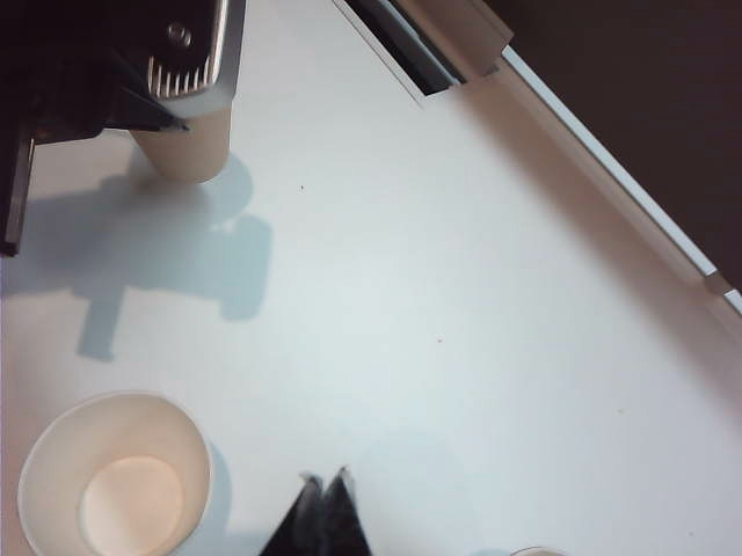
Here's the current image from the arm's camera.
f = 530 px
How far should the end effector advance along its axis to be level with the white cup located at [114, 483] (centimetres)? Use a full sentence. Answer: Depth-wise, along the approach, the white cup located at [114, 483] lies in front of the fingers by 11.4 centimetres.
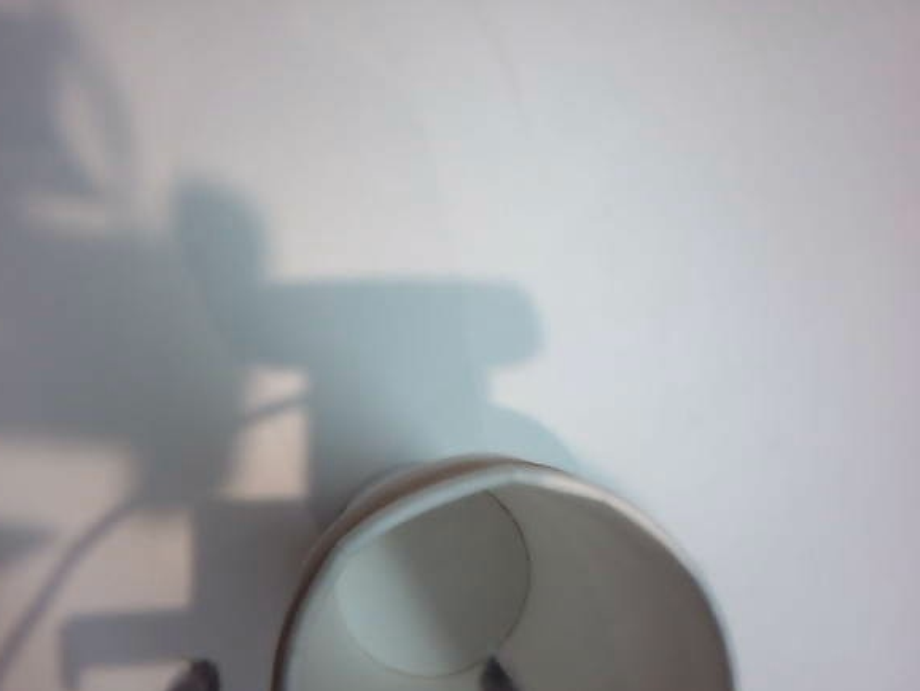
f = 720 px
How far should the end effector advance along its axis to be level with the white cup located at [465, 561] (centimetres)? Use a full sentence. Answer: Depth-wise, along the approach, the white cup located at [465, 561] lies in front of the fingers by 8.9 centimetres.
